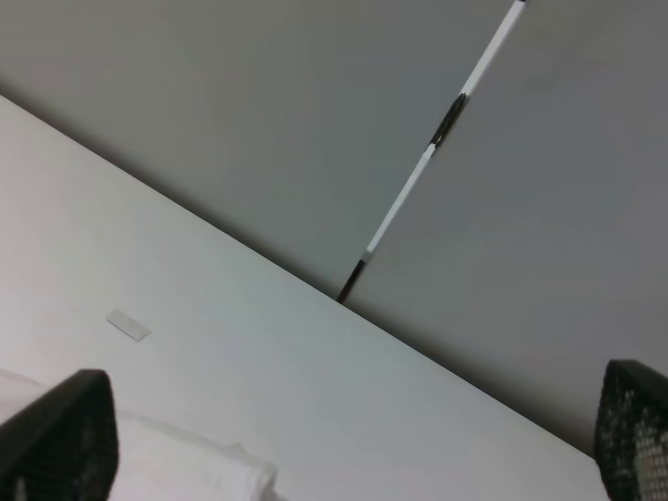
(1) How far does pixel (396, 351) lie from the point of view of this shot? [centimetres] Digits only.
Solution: 51.4
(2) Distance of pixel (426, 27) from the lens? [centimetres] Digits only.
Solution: 37.7
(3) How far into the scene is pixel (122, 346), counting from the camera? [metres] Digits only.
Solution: 0.439
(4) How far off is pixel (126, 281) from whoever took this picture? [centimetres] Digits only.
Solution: 47.2
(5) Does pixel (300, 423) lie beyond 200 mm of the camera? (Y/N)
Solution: Y
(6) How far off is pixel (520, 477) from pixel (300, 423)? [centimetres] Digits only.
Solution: 17.6
